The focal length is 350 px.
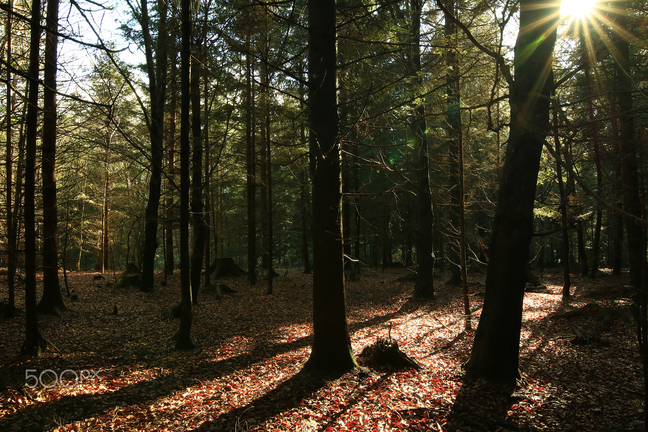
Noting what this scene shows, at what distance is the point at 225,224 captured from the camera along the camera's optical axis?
90.7 ft

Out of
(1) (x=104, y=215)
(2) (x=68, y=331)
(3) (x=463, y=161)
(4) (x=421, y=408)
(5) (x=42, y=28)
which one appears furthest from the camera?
(1) (x=104, y=215)

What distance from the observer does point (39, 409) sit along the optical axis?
161 inches

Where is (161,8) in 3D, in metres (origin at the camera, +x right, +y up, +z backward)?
(-4.67, 5.97, -9.95)

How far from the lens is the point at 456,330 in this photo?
28.5ft

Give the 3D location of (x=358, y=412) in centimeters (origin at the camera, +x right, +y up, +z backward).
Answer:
(44, -249, -439)

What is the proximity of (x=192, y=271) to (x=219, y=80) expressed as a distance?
563 cm

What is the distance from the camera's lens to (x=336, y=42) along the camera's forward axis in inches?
220

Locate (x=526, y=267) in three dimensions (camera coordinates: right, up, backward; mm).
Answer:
(2984, -754, -5090)

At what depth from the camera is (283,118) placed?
1156cm

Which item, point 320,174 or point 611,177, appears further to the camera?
point 611,177

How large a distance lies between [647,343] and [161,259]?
173 feet

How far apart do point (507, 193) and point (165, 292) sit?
1152cm

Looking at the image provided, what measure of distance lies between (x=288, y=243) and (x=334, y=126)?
2827cm

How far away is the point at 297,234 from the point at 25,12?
76.7 feet

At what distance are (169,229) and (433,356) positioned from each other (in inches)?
537

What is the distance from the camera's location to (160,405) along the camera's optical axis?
4559 millimetres

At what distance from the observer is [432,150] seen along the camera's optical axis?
17.4 meters

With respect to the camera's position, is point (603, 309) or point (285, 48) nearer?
point (603, 309)

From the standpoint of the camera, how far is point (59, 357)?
5.64m

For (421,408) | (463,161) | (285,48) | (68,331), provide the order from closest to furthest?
1. (421,408)
2. (68,331)
3. (463,161)
4. (285,48)

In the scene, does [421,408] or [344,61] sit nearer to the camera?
[421,408]

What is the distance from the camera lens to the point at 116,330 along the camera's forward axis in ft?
25.7
